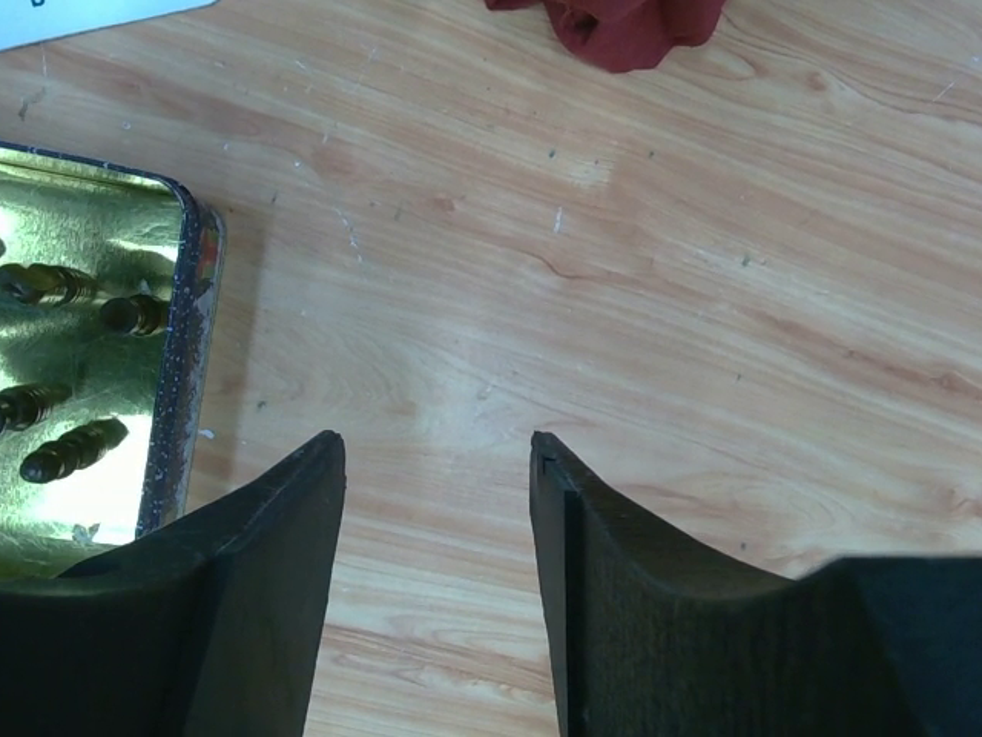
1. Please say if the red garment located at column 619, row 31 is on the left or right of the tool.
right
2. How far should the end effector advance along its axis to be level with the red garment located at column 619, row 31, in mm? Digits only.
191
